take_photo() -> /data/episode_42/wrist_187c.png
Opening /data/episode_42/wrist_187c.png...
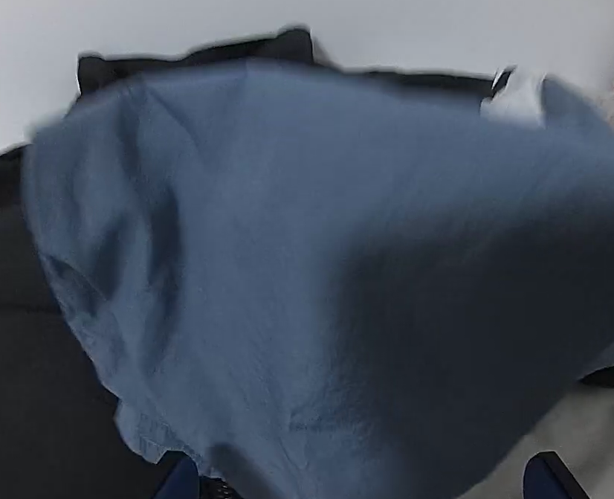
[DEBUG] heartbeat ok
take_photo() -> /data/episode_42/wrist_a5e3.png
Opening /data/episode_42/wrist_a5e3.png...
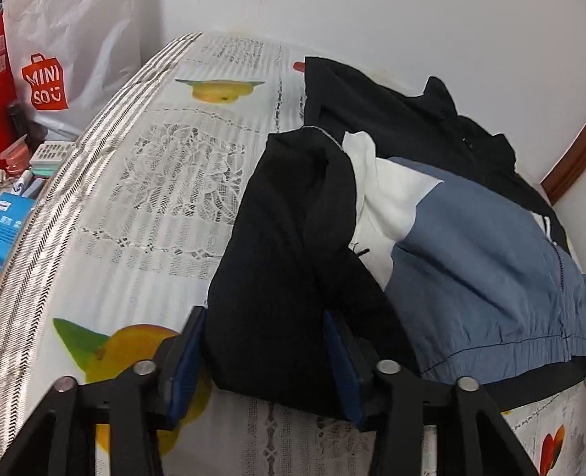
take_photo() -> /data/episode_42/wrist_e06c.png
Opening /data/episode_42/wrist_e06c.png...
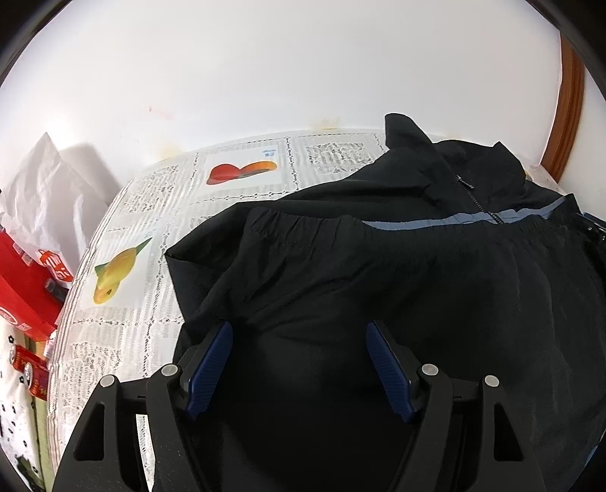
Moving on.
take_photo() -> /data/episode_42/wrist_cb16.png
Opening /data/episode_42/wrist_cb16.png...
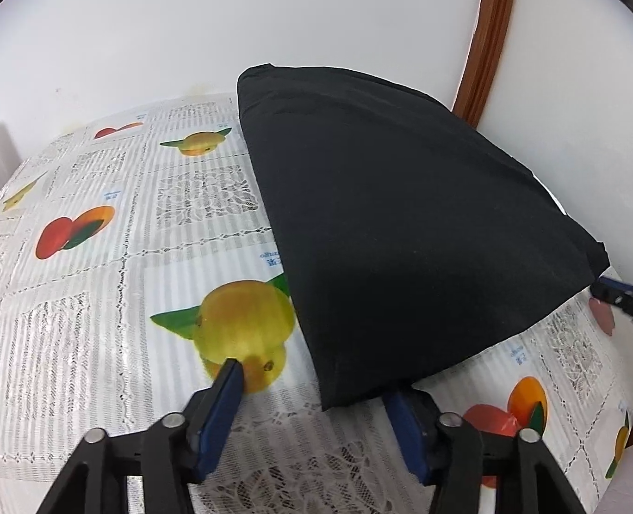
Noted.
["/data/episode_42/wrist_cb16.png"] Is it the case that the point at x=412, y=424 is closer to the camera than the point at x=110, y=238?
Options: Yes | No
Yes
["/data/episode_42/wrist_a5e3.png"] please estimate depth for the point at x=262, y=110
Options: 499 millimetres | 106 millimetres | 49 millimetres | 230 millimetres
230 millimetres
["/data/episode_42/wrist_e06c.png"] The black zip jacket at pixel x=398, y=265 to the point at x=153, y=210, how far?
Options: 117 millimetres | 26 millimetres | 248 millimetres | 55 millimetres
248 millimetres
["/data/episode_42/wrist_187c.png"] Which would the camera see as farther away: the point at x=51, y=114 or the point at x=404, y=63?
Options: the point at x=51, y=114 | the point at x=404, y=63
the point at x=404, y=63
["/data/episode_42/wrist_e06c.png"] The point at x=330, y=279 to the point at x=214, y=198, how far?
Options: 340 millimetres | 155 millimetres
155 millimetres
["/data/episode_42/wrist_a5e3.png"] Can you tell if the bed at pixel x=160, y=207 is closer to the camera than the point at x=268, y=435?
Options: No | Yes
No
